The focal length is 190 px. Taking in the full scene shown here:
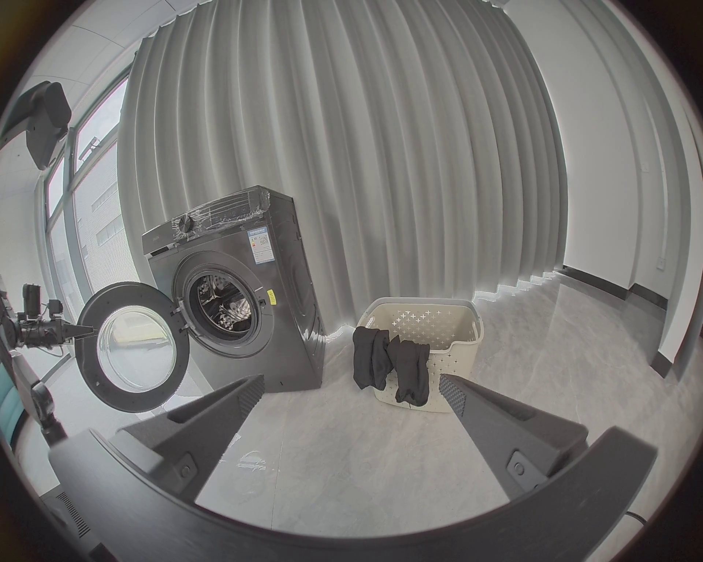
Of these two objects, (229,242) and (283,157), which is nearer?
(229,242)

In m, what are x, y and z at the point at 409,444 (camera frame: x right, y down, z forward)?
(0.188, 0.536, 0.487)

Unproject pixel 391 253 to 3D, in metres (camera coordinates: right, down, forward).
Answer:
(0.220, -0.151, 1.033)

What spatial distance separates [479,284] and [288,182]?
4.587 ft

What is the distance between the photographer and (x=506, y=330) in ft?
2.836

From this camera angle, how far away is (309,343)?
0.742m

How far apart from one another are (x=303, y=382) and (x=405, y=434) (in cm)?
45.9

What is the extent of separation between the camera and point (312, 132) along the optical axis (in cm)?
81.6

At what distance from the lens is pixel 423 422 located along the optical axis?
0.550 m

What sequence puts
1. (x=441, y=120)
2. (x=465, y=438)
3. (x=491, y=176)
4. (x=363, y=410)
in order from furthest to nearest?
(x=491, y=176), (x=441, y=120), (x=363, y=410), (x=465, y=438)

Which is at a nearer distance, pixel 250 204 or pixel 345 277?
pixel 250 204

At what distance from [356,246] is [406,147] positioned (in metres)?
0.600

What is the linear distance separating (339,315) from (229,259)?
75.7cm

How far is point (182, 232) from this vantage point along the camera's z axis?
1.631 feet

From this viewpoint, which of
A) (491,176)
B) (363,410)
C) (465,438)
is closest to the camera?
(465,438)

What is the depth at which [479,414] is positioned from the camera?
0.062 metres

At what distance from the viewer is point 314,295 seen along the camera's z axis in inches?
40.39

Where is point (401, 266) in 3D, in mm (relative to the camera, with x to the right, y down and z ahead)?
(291, -85, 1101)

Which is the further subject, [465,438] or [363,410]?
[363,410]

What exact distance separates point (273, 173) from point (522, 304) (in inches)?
69.41

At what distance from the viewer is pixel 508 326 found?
889 mm

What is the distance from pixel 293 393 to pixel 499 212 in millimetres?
1582

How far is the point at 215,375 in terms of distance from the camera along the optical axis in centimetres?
72.4
